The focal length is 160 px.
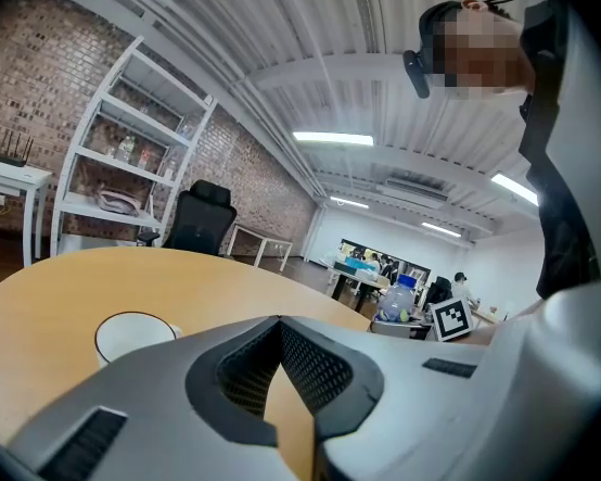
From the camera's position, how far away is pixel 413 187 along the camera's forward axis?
300.5cm

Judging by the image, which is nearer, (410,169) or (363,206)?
(410,169)

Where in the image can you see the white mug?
(135, 337)

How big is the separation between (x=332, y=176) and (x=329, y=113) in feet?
7.346

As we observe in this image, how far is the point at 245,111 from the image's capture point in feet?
6.747

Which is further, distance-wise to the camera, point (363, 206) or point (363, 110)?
point (363, 206)

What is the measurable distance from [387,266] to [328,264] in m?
2.757

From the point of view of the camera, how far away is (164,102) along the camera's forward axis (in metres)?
1.048

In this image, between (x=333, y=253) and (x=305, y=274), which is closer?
(x=333, y=253)

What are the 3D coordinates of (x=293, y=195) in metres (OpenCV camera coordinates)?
(-0.183, -1.219, 4.393)

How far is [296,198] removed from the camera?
4611 mm

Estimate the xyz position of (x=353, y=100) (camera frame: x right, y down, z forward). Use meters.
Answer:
(0.748, -1.830, 1.732)

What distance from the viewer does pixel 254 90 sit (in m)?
1.536

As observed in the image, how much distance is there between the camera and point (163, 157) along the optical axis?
134.9 centimetres

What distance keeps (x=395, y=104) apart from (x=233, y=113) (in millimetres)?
2218

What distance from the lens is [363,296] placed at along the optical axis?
6.530 feet

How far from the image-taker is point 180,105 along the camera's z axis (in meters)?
1.096

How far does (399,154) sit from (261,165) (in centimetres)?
247.7
